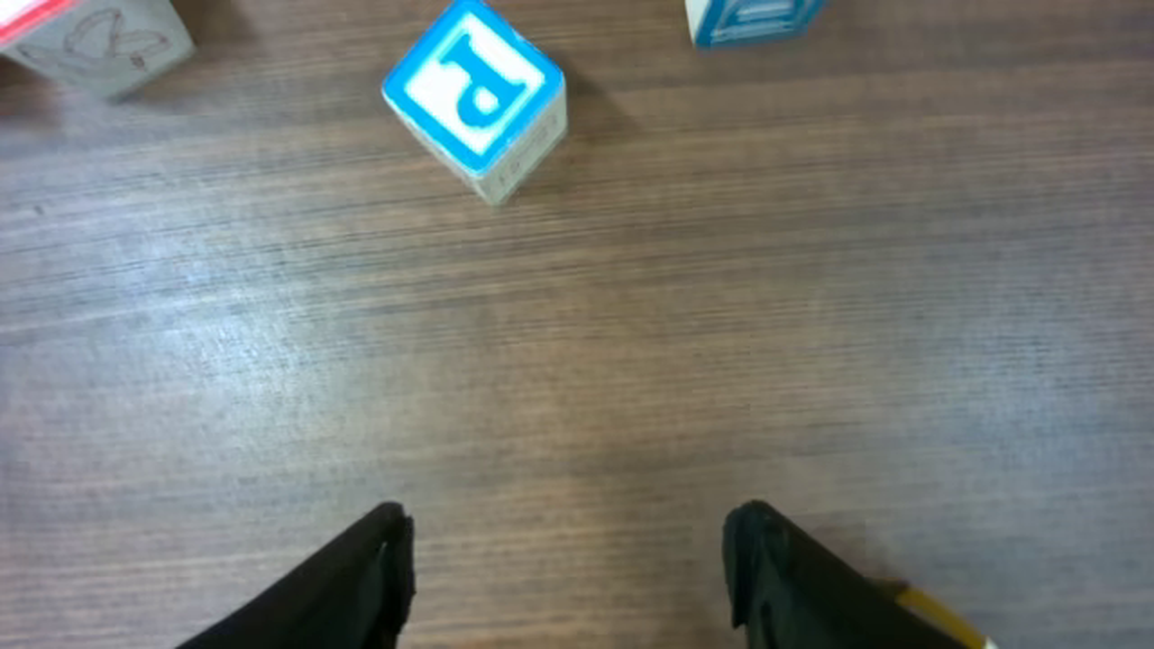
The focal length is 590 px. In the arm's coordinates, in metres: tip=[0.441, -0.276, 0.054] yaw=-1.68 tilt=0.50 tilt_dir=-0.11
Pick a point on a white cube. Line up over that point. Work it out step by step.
White cube: pixel (475, 89)
Where the gripper would land: (573, 463)
Error right in the picture: about -0.023 m
Error up in the picture: about 0.086 m
Picture right, in the arm's axes = (cos(yaw), sin(yaw)) = (cos(-1.68), sin(-1.68)) = (-0.109, -0.994)
Picture up, in the arm's axes = (-sin(yaw), cos(yaw)) = (0.994, -0.109)
Move = error right * picture right + error up * picture up = -0.023 * (-0.109, -0.994) + 0.086 * (0.994, -0.109) = (0.088, 0.013) m
New position = tip + move = (0.441, -0.276) + (0.088, 0.013) = (0.529, -0.263) m
Length of the move = sqrt(0.088^2 + 0.013^2) = 0.089 m
Lined up already (within 0.02 m)? 0.089 >= 0.02, so no
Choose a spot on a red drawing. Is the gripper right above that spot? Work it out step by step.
Red drawing: pixel (98, 44)
Where the gripper would land: (573, 463)
Error right in the picture: about -0.116 m
Error up in the picture: about 0.102 m
Picture right, in the arm's axes = (cos(yaw), sin(yaw)) = (cos(-1.68), sin(-1.68)) = (-0.109, -0.994)
Picture up, in the arm's axes = (-sin(yaw), cos(yaw)) = (0.994, -0.109)
Move = error right * picture right + error up * picture up = -0.116 * (-0.109, -0.994) + 0.102 * (0.994, -0.109) = (0.114, 0.104) m
New position = tip + move = (0.441, -0.276) + (0.114, 0.104) = (0.555, -0.172) m
Length of the move = sqrt(0.114^2 + 0.104^2) = 0.154 m
Lined up (within 0.02 m)? 0.154 >= 0.02, so no
